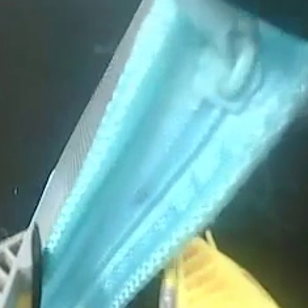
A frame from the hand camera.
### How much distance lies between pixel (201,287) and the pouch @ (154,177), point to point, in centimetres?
2.6

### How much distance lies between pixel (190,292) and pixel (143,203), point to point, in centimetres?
2.5

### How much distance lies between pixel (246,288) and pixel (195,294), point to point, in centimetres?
1.0

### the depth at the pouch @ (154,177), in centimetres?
13.0

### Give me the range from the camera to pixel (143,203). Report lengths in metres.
0.132

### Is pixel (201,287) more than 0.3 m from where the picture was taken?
nope

